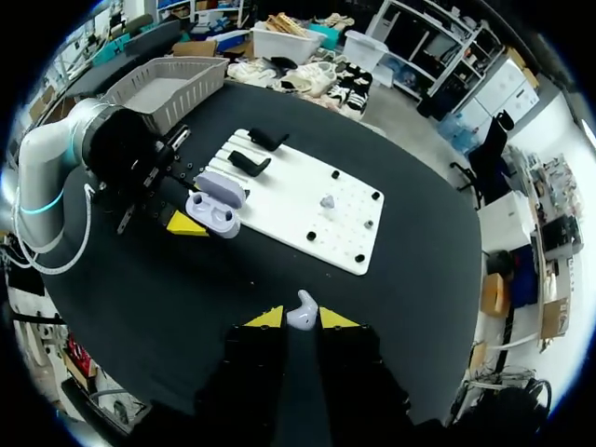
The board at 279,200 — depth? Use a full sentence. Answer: The camera sees the board at 279,200 at a depth of 289 millimetres.
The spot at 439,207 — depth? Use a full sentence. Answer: The camera sees the spot at 439,207 at a depth of 381 millimetres.
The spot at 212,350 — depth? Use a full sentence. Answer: The camera sees the spot at 212,350 at a depth of 213 millimetres.
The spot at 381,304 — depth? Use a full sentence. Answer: The camera sees the spot at 381,304 at a depth of 280 millimetres.
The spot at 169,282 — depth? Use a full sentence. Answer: The camera sees the spot at 169,282 at a depth of 227 millimetres.
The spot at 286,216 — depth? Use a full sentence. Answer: The camera sees the spot at 286,216 at a depth of 284 millimetres.
